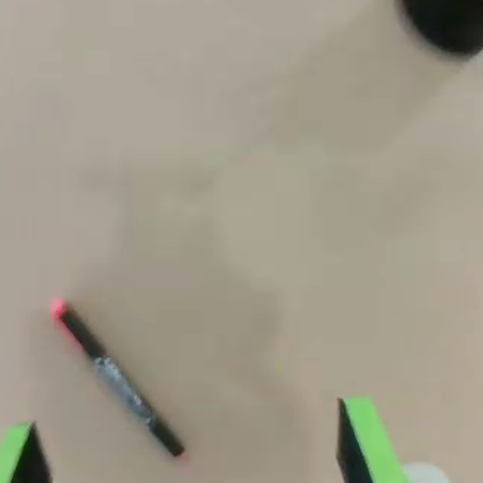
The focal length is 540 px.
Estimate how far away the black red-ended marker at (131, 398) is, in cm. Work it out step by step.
Physical size: about 13.4 cm
Opposite edges: (53, 301), (179, 457)
Size in the image = sqrt((179 - 53)^2 + (457 - 301)^2) = 201 px
Depth = focal length * physical size / size in the image = 540 * 13.4 / 201 = 36.0 cm
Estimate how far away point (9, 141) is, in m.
0.343
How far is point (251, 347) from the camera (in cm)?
35.1
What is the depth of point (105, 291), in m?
0.349
